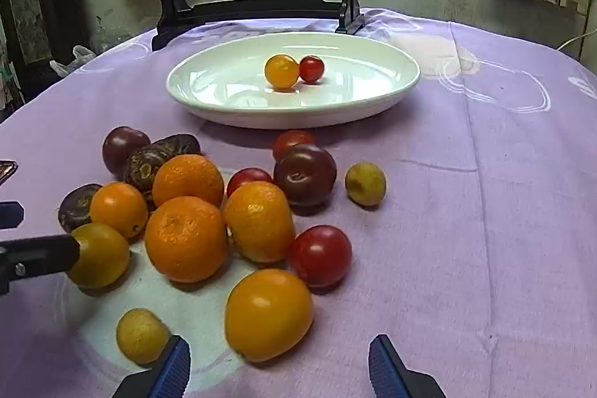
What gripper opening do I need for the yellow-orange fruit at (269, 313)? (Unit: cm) About 4.2 cm.
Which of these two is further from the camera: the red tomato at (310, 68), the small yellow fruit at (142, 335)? The red tomato.
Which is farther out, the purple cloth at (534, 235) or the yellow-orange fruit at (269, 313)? The purple cloth.
